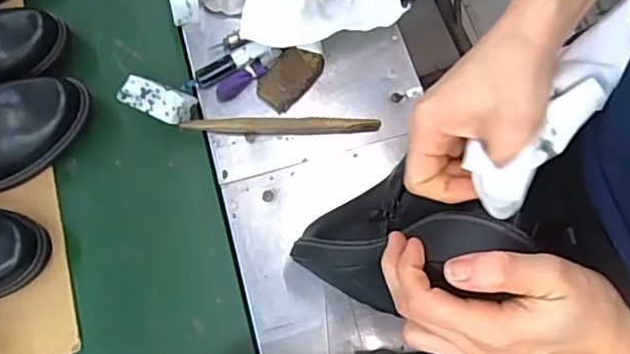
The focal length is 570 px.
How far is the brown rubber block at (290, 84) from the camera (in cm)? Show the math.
Opposite edges: (319, 52), (272, 109)
Actual size: about 7.6 cm
Apparent size = sqrt((319 - 272)^2 + (109 - 52)^2) = 74 px
Distance from the camera = focal length * actual size / apparent size = 570 * 7.6 / 74 = 58.5 cm
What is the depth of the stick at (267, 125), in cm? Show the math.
Opposite edges: (179, 125), (381, 125)
Actual size: about 20.4 cm
Apparent size = 381 - 179 = 202 px
Distance from the camera = focal length * actual size / apparent size = 570 * 20.4 / 202 = 57.6 cm
